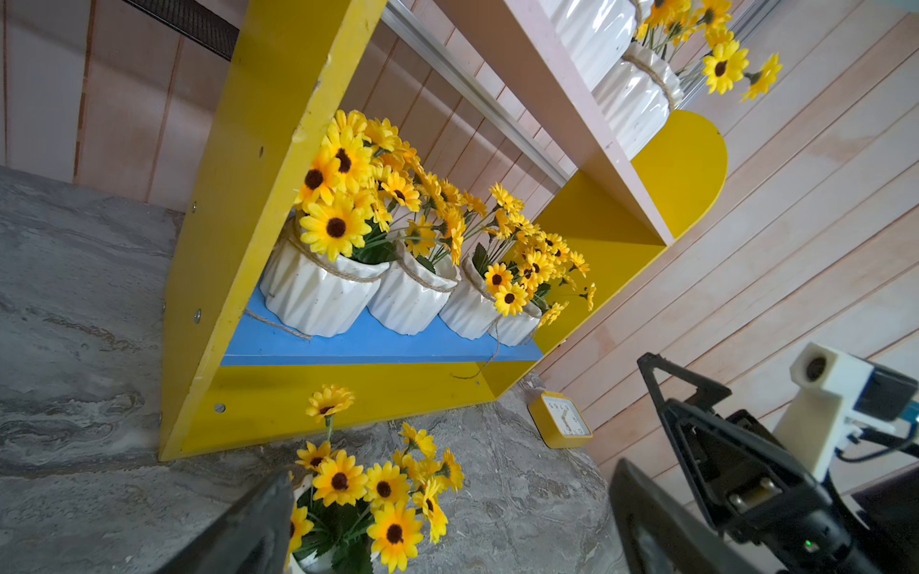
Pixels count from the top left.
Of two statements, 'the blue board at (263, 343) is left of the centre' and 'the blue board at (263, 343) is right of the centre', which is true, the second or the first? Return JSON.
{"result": "the first"}
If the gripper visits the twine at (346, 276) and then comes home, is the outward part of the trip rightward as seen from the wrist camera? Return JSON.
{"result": "no"}
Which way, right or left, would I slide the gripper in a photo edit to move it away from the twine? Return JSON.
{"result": "right"}
